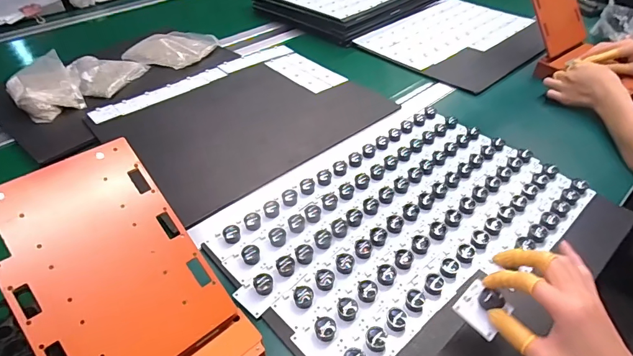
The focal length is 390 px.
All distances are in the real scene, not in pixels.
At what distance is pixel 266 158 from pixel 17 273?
37.1cm

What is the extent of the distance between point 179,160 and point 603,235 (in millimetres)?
607

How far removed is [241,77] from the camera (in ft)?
2.751

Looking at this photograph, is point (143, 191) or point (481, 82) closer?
point (143, 191)

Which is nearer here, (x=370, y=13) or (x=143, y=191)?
(x=143, y=191)

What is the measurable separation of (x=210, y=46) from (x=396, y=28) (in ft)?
1.615

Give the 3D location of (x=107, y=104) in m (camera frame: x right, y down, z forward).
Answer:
(-0.400, -0.140, 0.743)

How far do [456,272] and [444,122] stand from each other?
1.066ft

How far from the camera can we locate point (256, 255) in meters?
0.490

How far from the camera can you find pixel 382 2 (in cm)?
105.7

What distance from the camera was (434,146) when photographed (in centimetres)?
66.1

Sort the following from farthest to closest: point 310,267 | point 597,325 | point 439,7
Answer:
point 439,7
point 310,267
point 597,325

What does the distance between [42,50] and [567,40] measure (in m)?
1.418

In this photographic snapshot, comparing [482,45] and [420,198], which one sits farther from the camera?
[482,45]

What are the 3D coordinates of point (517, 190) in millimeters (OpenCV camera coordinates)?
(294, 18, 582)

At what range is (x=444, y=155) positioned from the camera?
636mm

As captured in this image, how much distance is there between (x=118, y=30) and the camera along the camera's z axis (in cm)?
130.1

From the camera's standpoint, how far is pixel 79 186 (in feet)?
1.321

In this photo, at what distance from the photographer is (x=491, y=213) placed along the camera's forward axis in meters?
0.551

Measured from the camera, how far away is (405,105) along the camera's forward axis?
781mm

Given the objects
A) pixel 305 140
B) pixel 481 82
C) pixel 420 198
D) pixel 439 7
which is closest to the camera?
pixel 420 198

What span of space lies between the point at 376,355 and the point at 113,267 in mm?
277

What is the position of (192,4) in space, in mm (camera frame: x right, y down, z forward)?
(-442, -621, 1399)
